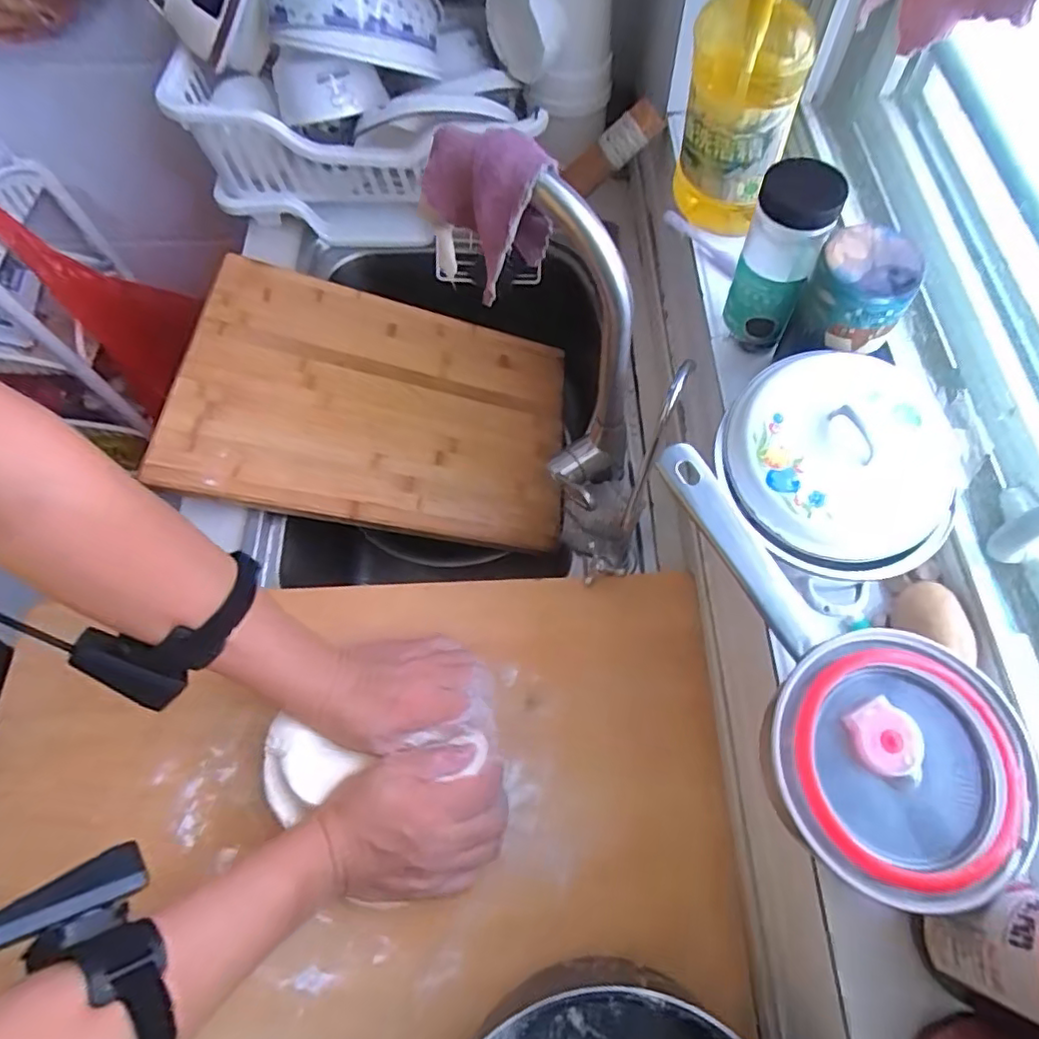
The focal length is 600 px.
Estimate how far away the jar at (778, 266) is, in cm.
48.0
